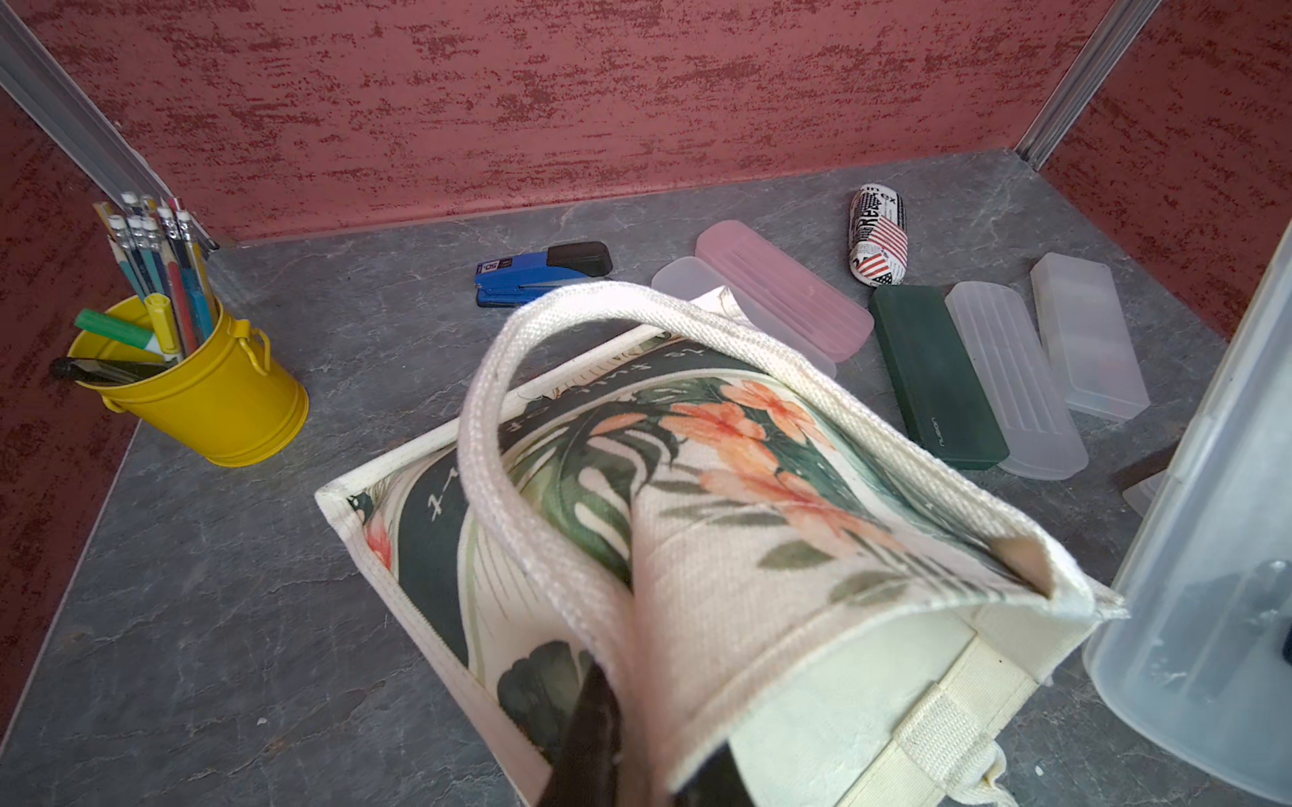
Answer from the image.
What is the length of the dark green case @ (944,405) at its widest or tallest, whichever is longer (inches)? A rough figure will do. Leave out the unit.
8
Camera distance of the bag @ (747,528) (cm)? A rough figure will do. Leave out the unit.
8
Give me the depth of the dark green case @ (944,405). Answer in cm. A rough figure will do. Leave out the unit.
42
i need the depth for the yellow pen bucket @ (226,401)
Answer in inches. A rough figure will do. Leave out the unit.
14
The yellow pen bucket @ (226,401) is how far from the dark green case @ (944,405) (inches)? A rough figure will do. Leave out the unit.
24
